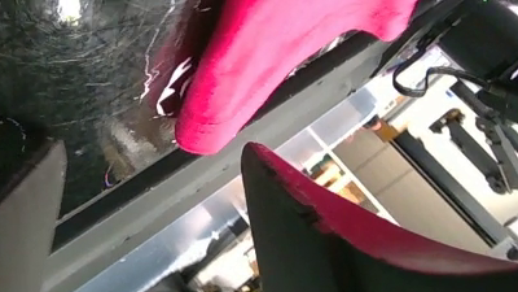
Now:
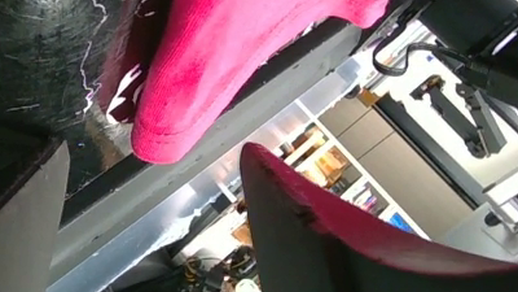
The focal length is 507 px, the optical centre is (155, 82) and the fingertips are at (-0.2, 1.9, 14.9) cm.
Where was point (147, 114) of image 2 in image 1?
[194, 103]
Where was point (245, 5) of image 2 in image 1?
[285, 8]
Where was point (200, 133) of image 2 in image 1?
[237, 127]
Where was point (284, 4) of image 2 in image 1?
[316, 13]
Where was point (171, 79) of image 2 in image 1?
[219, 69]
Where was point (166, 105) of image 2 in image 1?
[212, 95]
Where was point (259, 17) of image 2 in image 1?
[295, 22]
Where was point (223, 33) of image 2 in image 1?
[265, 31]
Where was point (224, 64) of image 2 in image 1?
[263, 62]
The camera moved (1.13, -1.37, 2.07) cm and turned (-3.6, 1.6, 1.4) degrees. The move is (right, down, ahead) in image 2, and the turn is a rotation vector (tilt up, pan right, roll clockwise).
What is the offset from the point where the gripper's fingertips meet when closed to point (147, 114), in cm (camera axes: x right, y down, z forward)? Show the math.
Same point in image 1: (194, 103)
Lens distortion: small
Corrected for the turn = (194, 103) rotated by (3.6, -1.6, -1.4) degrees = (180, 70)
Disparity in y = 70 - 114 = -44 px
Pixels from centre = 70 - 82 = -12 px
Depth = (focal length * move down - pixels from centre * move ahead) / disparity = (507 * (-1.37) - (-12) * 2.07) / (-44) = (-694.59 - (-24.84)) / (-44) = -669.75 / (-44) = 15.2 cm
Right of the camera = (x - centre x) * depth / focal length = (147 - 155) * 15.2 / 507 = -0.2 cm
Down from the camera = (y - centre y) * depth / focal length = (114 - 82) * 15.2 / 507 = 1.0 cm
Offset = (right, down, depth) - fingertips = (-0.2, 1.0, 15.2) - (-0.2, 1.9, 14.9) = (0.0, -0.9, 0.3) cm
Between the fingers? maybe
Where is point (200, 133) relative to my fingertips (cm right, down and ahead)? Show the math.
Same point in image 1: (237, 127)
Lens distortion: small
Corrected for the turn = (237, 127) rotated by (3.6, -1.6, -1.4) degrees = (223, 93)
Disparity in y = 93 - 133 = -40 px
Pixels from centre = 93 - 82 = 11 px
Depth = (focal length * move down - pixels from centre * move ahead) / disparity = (507 * (-1.37) - 11 * 2.07) / (-40) = (-694.59 - 22.77) / (-40) = -717.36 / (-40) = 17.9 cm
Right of the camera = (x - centre x) * depth / focal length = (200 - 155) * 17.9 / 507 = 1.6 cm
Down from the camera = (y - centre y) * depth / focal length = (133 - 82) * 17.9 / 507 = 1.8 cm
Offset = (right, down, depth) - fingertips = (1.6, 1.8, 17.9) - (-0.2, 1.9, 14.9) = (1.8, -0.1, 3.0) cm
Between the fingers? no
